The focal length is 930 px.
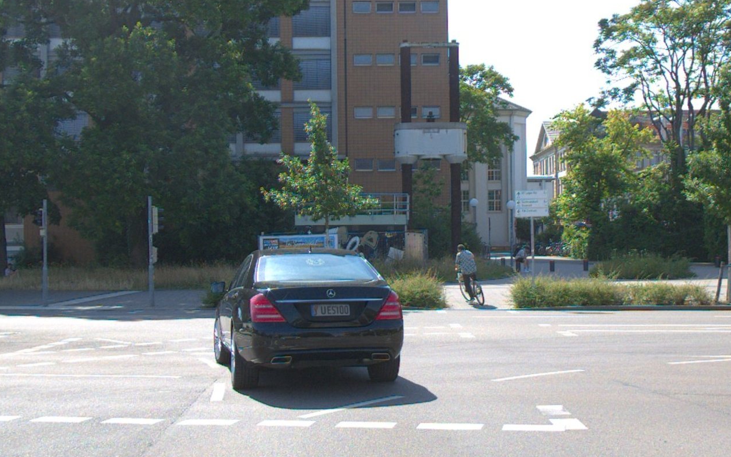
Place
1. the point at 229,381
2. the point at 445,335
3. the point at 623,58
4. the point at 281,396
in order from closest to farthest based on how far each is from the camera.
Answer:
the point at 281,396, the point at 229,381, the point at 445,335, the point at 623,58

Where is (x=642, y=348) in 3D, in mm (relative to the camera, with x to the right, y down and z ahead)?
(4284, 1773, 14200)

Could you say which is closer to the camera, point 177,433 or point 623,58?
point 177,433

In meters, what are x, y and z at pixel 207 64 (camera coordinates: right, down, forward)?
(-7.44, -7.36, 44.36)

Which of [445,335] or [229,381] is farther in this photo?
[445,335]

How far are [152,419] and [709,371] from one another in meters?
6.56

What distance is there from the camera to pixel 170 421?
28.0 feet

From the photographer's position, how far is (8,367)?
1367cm

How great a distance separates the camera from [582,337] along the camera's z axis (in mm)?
16495

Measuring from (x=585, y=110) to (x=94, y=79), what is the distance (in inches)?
1534

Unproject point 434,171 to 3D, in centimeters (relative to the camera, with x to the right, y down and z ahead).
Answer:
(403, -321, 5463)

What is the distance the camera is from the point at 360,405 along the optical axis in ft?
29.7

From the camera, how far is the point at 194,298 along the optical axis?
112ft

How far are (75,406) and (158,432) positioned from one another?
199cm

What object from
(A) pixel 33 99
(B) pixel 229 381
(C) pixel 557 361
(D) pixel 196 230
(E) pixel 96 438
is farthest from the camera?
(D) pixel 196 230

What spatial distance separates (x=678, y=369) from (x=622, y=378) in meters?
1.22

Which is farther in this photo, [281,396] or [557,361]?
[557,361]

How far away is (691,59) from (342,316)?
53238 millimetres

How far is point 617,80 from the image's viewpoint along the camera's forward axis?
58893 mm

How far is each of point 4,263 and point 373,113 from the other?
30.2 meters

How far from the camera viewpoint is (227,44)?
1695 inches

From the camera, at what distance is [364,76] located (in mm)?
67317

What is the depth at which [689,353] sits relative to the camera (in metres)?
13.3
